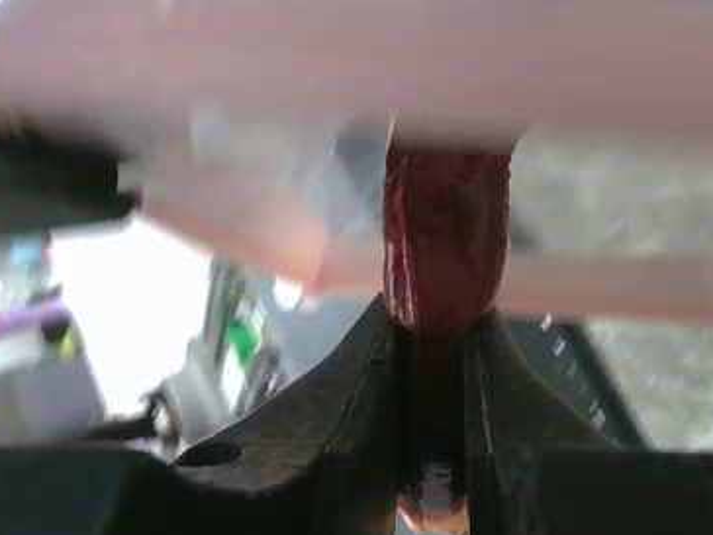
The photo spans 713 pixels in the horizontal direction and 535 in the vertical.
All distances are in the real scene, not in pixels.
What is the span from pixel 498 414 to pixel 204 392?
1.065 m

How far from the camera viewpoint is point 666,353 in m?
0.305

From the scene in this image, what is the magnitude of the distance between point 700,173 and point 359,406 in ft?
0.693

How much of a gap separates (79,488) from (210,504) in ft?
0.038

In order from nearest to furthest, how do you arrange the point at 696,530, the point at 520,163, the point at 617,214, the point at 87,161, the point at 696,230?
the point at 696,530
the point at 87,161
the point at 696,230
the point at 617,214
the point at 520,163

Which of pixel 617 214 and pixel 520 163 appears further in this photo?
pixel 520 163

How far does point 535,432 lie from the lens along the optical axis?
8.0 cm

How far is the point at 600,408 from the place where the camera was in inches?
14.22

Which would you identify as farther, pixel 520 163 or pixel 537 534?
pixel 520 163

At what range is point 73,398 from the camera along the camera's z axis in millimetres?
2286

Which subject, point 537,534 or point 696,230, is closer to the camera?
point 537,534

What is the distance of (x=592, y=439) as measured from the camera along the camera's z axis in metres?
0.079

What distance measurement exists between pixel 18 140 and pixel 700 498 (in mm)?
59

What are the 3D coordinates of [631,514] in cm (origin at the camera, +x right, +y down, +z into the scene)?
(1.1, 1.0, 3.1)

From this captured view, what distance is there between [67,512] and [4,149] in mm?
41

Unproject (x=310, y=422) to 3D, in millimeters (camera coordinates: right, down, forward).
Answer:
(-5, 17, 88)

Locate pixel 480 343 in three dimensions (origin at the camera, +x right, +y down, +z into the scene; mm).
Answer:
(18, 11, 113)

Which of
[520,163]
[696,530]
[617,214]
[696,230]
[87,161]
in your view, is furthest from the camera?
[520,163]

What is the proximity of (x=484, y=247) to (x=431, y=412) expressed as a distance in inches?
1.06

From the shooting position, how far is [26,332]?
2.537 meters

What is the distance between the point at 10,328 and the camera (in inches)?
99.01

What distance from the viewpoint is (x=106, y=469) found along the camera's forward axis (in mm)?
37

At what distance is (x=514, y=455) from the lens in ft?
0.239
